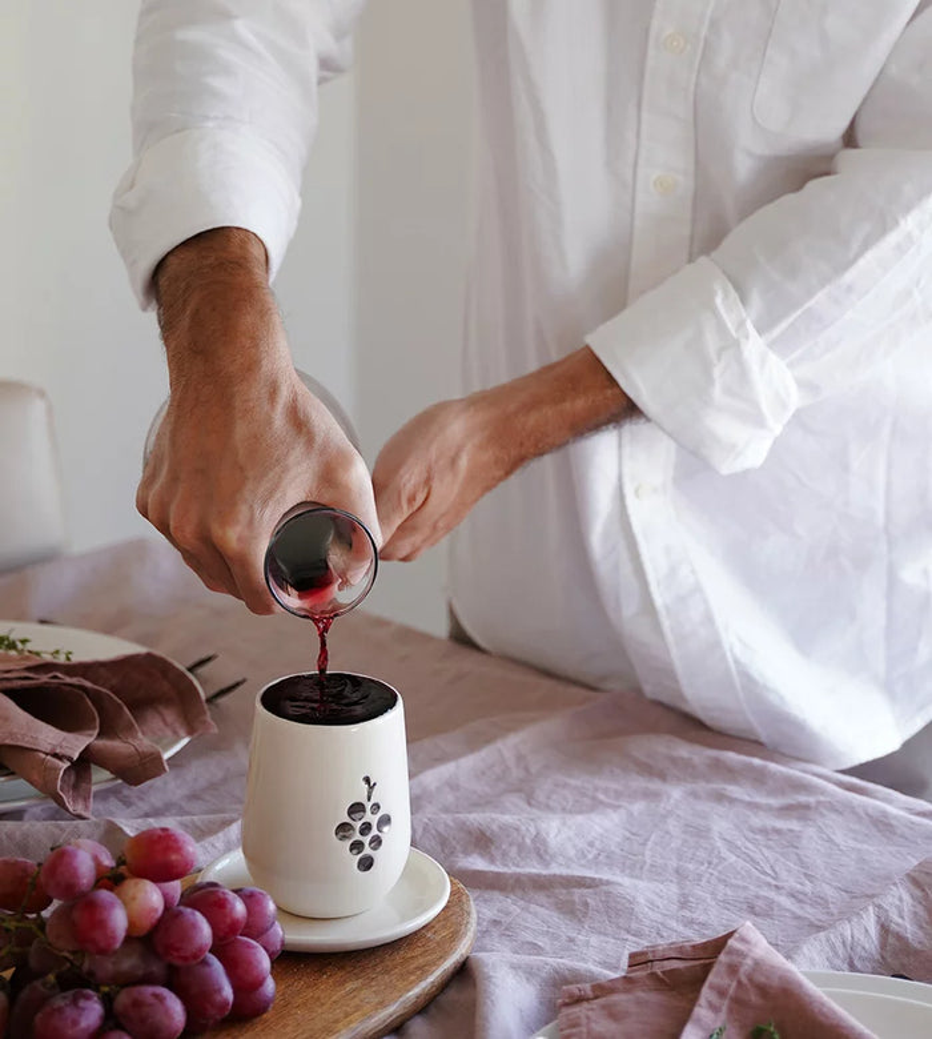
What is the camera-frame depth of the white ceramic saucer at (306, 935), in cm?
71.1
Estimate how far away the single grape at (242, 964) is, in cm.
60.3
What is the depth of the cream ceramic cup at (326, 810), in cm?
68.8
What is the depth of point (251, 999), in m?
0.616
